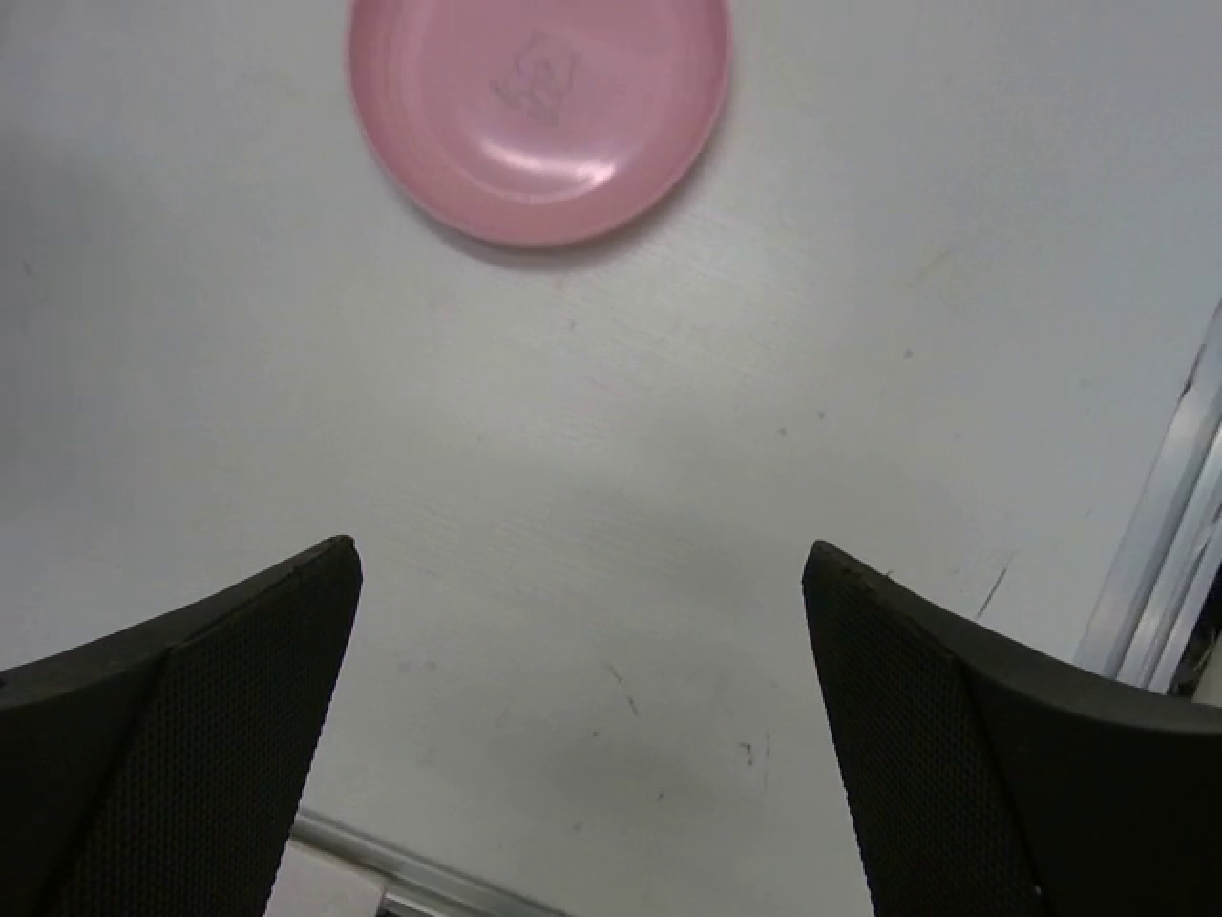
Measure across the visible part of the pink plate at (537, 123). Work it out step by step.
Physical size ≈ 18.7 cm
Endpoints: (363, 123), (715, 123)
Size in pixels = 715 - 363 = 352 px
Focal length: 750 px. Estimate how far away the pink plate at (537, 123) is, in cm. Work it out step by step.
Distance = focal length × physical size / size in pixels = 750 × 18.7 / 352 = 39.8 cm
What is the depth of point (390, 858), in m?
0.430
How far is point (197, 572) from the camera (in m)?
0.429
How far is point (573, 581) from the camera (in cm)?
41.6
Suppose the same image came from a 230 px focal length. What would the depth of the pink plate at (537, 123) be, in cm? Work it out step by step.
Distance = focal length × physical size / size in pixels = 230 × 18.7 / 352 = 12.2 cm
